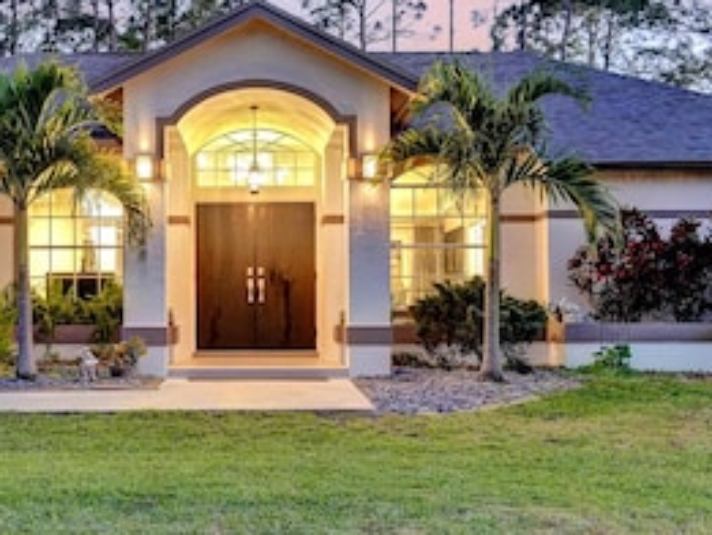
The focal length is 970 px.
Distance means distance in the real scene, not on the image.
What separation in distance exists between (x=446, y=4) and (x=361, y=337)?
18.9 m

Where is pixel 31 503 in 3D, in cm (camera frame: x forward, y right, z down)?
(581, -201, 146)

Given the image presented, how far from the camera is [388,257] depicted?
44.0ft

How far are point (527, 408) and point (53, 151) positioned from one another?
6.41 metres

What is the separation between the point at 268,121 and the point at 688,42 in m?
20.1

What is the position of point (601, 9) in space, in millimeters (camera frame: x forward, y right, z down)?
(30040, 7160, -7611)

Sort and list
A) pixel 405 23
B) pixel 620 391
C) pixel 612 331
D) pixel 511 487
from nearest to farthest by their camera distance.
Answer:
pixel 511 487 → pixel 620 391 → pixel 612 331 → pixel 405 23

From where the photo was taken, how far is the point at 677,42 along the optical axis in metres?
31.1

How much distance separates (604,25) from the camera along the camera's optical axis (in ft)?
100

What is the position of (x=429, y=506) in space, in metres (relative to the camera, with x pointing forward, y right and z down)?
(6.11, 0.45, 1.49)

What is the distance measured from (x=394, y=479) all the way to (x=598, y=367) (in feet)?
26.5

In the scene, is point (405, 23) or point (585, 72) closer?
point (585, 72)

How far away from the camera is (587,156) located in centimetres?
1545

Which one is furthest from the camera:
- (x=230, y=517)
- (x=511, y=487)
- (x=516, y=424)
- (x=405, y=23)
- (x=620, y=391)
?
(x=405, y=23)

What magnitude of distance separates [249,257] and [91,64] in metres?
5.49

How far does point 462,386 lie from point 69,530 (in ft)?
25.2

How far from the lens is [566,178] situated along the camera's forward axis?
1280cm

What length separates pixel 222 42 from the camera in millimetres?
13329

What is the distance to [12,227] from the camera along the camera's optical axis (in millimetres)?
14935

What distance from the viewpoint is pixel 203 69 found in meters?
13.3

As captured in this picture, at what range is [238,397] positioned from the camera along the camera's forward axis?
36.6 ft

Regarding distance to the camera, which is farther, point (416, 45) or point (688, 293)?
point (416, 45)

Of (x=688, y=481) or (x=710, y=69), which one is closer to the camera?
(x=688, y=481)
